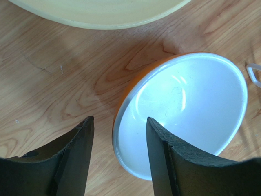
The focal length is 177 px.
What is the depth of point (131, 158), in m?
0.153
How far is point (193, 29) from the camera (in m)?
0.165
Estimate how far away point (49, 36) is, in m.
0.137
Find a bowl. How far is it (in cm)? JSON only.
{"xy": [186, 110], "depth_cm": 18.4}
